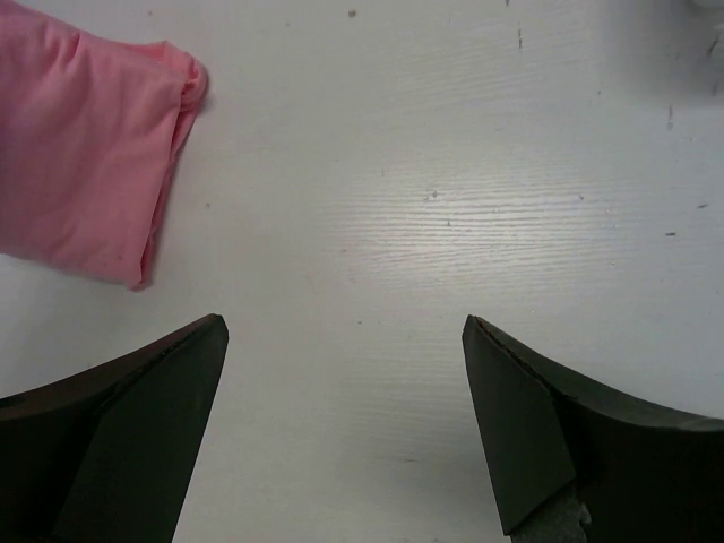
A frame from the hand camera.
Horizontally, the pink cloth at (98, 112) is offset from the gripper to the left.
